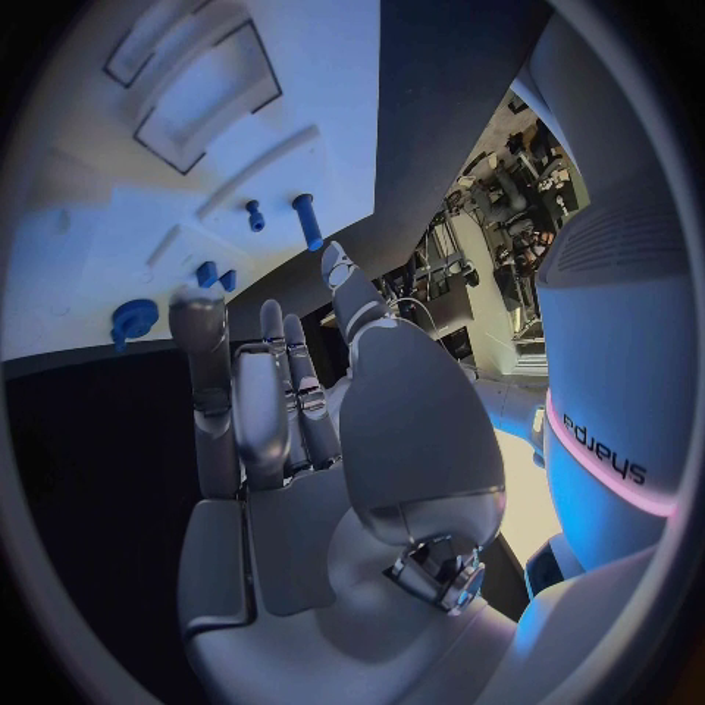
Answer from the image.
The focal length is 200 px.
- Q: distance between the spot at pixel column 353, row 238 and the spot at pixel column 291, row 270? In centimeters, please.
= 11.7
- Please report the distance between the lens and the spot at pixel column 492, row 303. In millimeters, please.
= 2878
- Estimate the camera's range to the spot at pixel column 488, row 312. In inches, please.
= 115.4
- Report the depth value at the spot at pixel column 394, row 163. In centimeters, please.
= 18.0
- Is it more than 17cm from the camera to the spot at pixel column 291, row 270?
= Yes
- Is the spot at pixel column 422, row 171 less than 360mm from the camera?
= Yes
